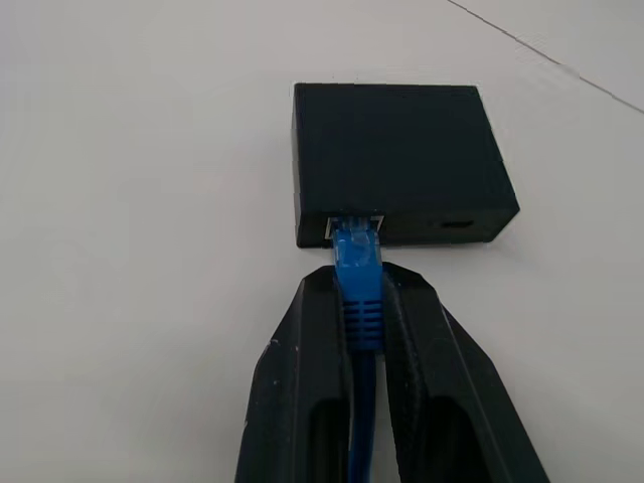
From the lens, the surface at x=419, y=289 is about 76 mm away.
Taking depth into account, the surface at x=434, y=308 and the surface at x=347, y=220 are 34 mm apart.
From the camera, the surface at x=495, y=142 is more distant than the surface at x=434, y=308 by 34 mm.
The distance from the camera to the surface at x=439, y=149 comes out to 102 mm.
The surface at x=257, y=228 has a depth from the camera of 111 mm.
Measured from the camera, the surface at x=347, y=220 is 97 mm away.
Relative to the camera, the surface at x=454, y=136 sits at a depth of 103 mm.
